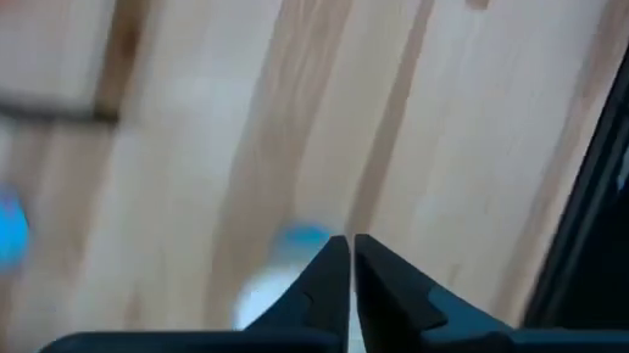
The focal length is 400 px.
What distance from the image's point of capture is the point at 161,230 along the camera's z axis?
296 millimetres

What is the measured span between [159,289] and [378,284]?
10.45 inches

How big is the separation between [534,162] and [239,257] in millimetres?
227

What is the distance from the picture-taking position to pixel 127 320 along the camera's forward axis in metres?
0.303

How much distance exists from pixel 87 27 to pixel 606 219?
40.1cm

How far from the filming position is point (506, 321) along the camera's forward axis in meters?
0.294

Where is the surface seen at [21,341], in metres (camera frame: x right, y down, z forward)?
(-0.232, 0.131, 0.306)

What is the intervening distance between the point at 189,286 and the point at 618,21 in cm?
36.3

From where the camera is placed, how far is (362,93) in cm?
28.3

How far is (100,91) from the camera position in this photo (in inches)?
11.32

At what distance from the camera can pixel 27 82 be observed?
283 millimetres

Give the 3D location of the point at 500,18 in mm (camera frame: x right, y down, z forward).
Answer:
(130, -110, 276)

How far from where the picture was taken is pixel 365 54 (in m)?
0.281

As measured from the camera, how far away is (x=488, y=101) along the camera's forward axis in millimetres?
281

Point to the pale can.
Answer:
[277,284]
